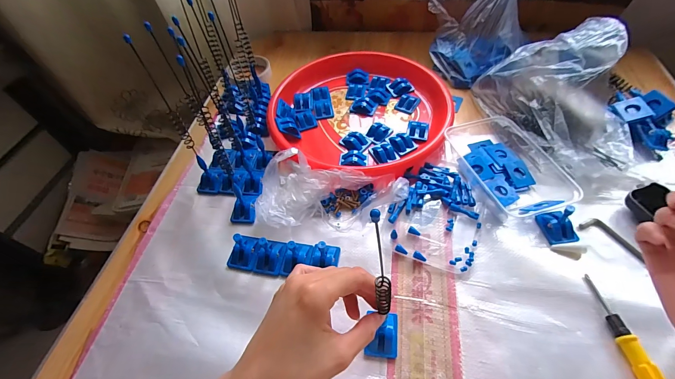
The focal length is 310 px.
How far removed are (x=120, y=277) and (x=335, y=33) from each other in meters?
0.677

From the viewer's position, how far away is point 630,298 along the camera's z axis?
0.333 metres

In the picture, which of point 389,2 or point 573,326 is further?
point 389,2

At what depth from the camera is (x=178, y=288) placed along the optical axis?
0.380 meters

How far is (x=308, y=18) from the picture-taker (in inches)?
29.42

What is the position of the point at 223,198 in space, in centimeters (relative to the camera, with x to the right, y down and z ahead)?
(-17.1, 1.4, 46.7)

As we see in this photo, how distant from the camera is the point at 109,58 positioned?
92.7 cm

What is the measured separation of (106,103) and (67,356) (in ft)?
2.808

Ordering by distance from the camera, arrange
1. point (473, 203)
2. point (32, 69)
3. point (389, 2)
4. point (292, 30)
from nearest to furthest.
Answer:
point (473, 203) < point (389, 2) < point (292, 30) < point (32, 69)

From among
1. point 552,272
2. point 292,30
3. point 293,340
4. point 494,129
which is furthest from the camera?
point 292,30

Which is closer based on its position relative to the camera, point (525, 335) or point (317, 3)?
point (525, 335)

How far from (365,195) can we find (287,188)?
0.107 meters

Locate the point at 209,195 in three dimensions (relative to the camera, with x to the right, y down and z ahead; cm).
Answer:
(-19.2, 0.9, 47.0)

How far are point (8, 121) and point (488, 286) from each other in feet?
4.007

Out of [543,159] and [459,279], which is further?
[543,159]

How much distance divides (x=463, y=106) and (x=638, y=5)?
19.41 inches

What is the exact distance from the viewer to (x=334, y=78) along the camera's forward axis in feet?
2.018

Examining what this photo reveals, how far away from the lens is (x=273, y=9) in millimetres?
717

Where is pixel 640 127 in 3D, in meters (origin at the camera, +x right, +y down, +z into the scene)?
(0.450, -0.092, 0.463)

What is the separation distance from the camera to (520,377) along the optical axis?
30.6 centimetres

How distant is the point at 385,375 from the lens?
12.35 inches

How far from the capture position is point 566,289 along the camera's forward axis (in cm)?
35.2

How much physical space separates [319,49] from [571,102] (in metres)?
0.513
